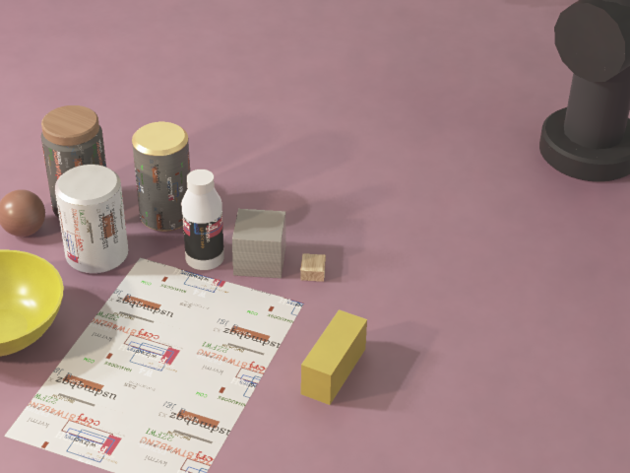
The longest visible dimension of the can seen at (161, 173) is 0.13 meters.
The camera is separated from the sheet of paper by 1.29 meters.
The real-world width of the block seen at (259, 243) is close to 0.06 meters.
